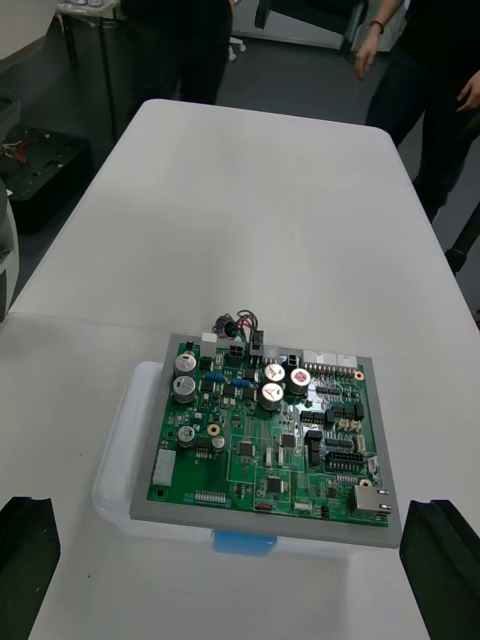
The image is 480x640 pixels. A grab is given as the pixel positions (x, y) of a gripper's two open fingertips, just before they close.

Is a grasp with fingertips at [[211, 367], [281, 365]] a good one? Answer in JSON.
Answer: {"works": false, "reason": "slips"}

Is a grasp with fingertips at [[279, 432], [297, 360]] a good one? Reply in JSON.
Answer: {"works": false, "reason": "blocked"}

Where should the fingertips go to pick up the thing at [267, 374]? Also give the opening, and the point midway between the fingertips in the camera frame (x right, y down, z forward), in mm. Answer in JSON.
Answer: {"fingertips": [[247, 394], [318, 389]], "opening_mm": 62, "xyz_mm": [41, 60, 332]}

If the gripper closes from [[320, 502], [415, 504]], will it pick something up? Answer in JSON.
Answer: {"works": true}

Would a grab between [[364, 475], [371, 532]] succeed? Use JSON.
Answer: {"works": true}

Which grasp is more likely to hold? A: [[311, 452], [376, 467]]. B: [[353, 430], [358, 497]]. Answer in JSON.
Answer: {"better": "A", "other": "blocked"}

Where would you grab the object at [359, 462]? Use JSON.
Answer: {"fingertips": [[342, 442], [346, 479]]}

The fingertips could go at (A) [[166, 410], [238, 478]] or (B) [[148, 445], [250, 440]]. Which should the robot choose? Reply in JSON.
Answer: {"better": "A", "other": "blocked"}

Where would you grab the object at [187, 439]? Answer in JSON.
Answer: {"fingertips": [[187, 418], [205, 468]]}

